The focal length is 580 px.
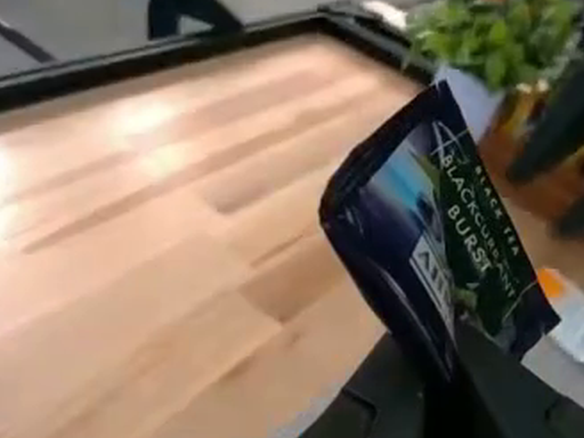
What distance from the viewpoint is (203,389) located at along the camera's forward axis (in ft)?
0.984

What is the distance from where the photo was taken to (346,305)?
360mm

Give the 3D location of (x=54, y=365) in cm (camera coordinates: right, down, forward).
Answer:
(-11.5, 7.2, 30.1)

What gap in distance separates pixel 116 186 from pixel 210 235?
77 millimetres

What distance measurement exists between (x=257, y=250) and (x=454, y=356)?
30.7 cm

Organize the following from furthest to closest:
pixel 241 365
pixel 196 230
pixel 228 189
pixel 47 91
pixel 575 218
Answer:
1. pixel 47 91
2. pixel 228 189
3. pixel 196 230
4. pixel 241 365
5. pixel 575 218

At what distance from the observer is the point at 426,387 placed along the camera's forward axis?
0.076 m

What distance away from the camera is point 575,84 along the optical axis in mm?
167

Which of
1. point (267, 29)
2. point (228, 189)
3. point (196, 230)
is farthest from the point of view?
point (267, 29)

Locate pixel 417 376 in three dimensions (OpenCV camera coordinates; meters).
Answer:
(0.017, 0.022, 0.078)

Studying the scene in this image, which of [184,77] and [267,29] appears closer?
[184,77]

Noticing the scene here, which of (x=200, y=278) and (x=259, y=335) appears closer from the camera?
(x=259, y=335)

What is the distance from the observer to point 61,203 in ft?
1.298

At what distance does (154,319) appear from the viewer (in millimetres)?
332

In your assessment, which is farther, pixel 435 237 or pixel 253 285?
pixel 253 285

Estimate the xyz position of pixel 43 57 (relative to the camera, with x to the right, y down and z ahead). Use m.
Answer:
(-0.913, -0.598, 2.374)

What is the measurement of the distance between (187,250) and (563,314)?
10.19 inches

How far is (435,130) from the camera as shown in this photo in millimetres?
104

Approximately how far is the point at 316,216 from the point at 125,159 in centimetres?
14.2

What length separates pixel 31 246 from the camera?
0.362 metres

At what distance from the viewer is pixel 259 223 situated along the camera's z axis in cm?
41.0

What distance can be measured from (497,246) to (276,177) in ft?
1.148

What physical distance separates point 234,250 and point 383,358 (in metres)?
0.304
